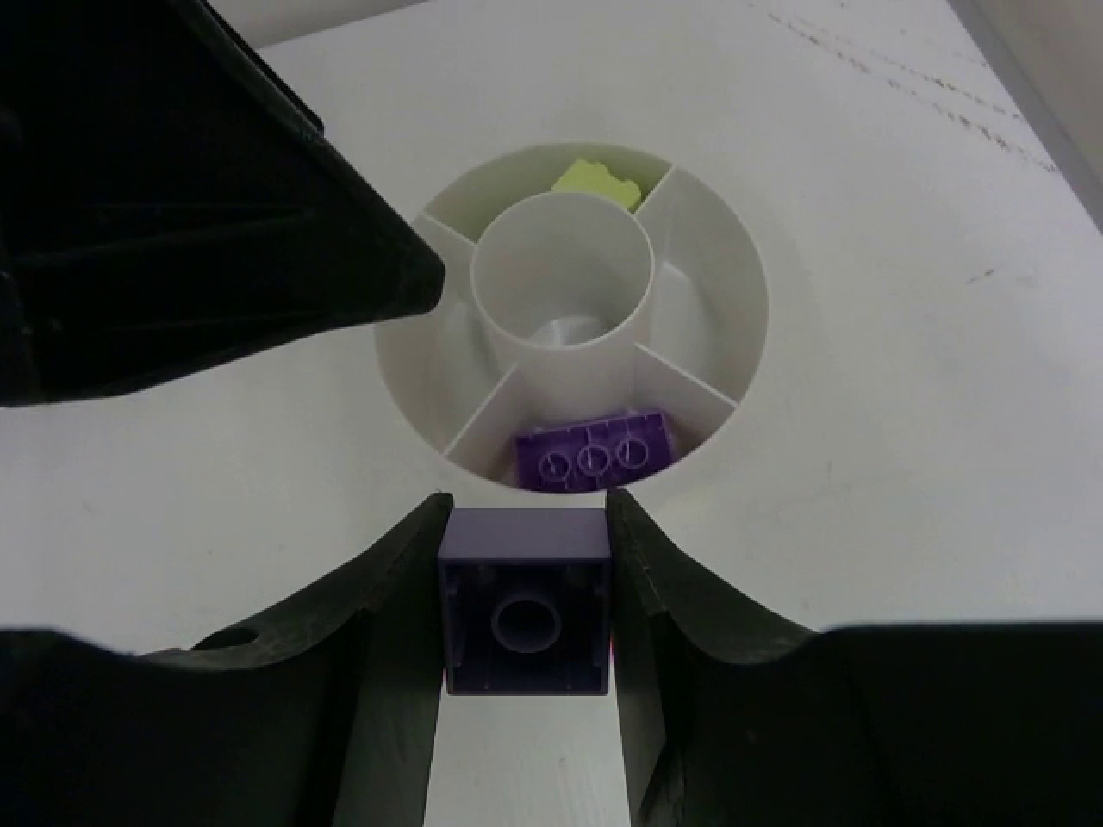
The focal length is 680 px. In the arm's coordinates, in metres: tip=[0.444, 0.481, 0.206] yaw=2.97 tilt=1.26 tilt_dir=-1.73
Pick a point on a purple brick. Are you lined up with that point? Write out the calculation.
Purple brick: at (526, 576)
Going straight down, the gripper lands at: (531, 506)
Gap right in the picture ≈ 0.001 m
Gap up in the picture ≈ -0.018 m
Picture right, in the arm's axes = (cos(yaw), sin(yaw)) = (cos(2.97), sin(2.97)) = (-0.985, 0.171)
Picture up, in the arm's axes = (-sin(yaw), cos(yaw)) = (-0.171, -0.985)
Move = gap right × picture right + gap up × picture up = 0.001 × (-0.985, 0.171) + (-0.018) × (-0.171, -0.985) = (0.002, 0.018) m
Goal = tip + move = (0.444, 0.481) + (0.002, 0.018) = (0.446, 0.499) m
Distance to move = √(0.002² + 0.018²) = 0.018 m
Lined up (within 0.02 m)? 0.018 < 0.02, so yes
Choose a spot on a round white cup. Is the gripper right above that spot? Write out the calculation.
Round white cup: at (564, 262)
Going straight down, the gripper lands at: (531, 506)
Gap right in the picture ≈ 0.005 m
Gap up in the picture ≈ 0.122 m
Picture right, in the arm's axes = (cos(yaw), sin(yaw)) = (cos(2.97), sin(2.97)) = (-0.985, 0.171)
Picture up, in the arm's axes = (-sin(yaw), cos(yaw)) = (-0.171, -0.985)
Move = gap right × picture right + gap up × picture up = 0.005 × (-0.985, 0.171) + 0.122 × (-0.171, -0.985) = (-0.026, -0.119) m
Goal = tip + move = (0.444, 0.481) + (-0.026, -0.119) = (0.418, 0.362) m
Distance to move = √((-0.026)² + (-0.119)²) = 0.122 m
Lined up (within 0.02 m)? 0.122 ≥ 0.02, so no
